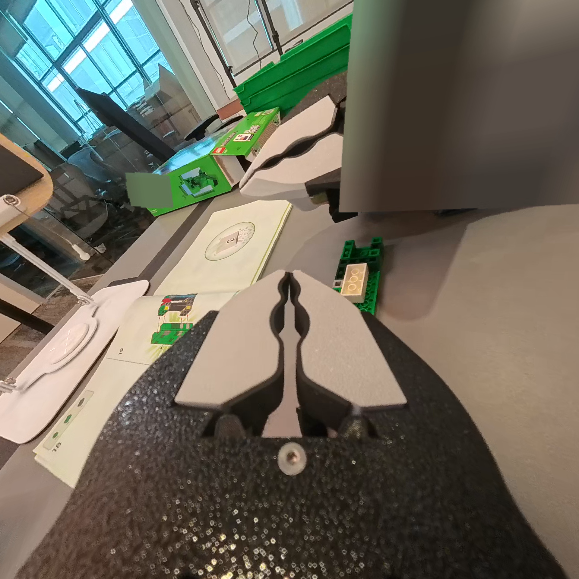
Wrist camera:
Query: depth of the surface at (438, 314)
No need to be exact.
Result: 16 centimetres
Query: depth of the surface at (15, 27)
No need to be exact.
Result: 379 centimetres
Query: depth of the surface at (157, 111)
No need to be exact.
Result: 351 centimetres
Query: depth of the surface at (293, 154)
No need to be exact.
Result: 19 centimetres
Query: depth of the surface at (127, 221)
No need to be exact.
Result: 303 centimetres
